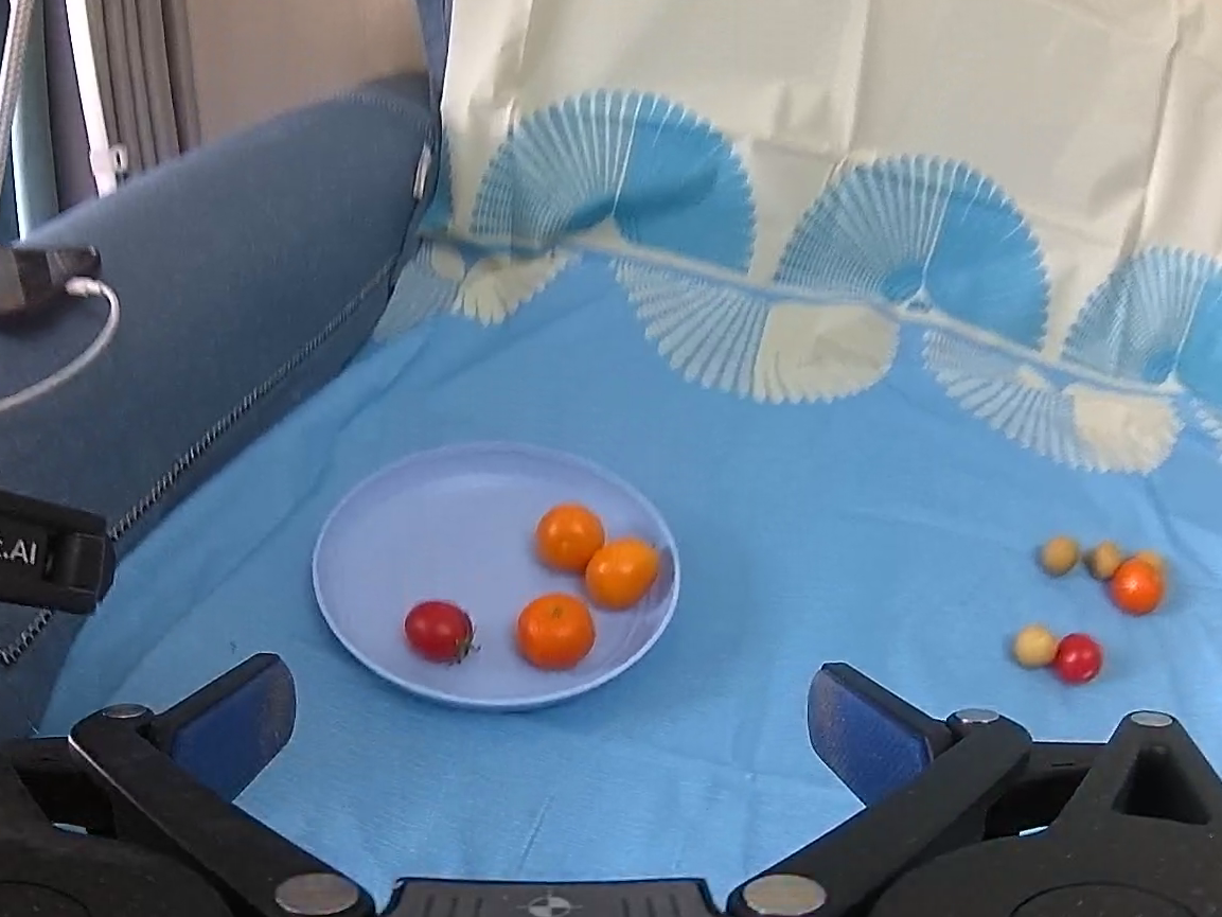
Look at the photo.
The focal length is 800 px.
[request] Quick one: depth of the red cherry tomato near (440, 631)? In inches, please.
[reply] 14.8 inches
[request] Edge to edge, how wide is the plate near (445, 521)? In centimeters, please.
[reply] 19.0 centimeters
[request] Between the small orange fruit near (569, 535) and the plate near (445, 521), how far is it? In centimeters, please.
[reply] 7.7 centimeters
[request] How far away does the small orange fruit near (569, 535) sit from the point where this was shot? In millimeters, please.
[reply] 426 millimeters
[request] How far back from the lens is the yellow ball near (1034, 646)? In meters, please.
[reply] 0.381 meters
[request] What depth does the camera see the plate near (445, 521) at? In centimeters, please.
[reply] 45.6 centimeters
